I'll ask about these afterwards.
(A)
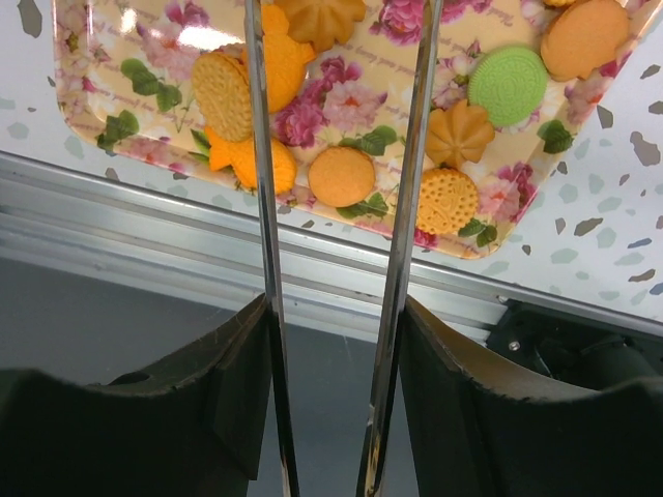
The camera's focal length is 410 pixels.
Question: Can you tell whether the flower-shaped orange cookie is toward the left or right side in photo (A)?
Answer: Right.

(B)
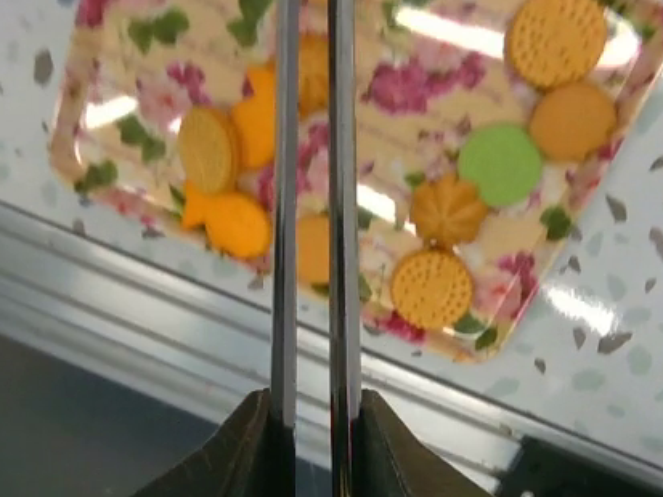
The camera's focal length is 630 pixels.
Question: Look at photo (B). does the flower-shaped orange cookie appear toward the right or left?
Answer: Right.

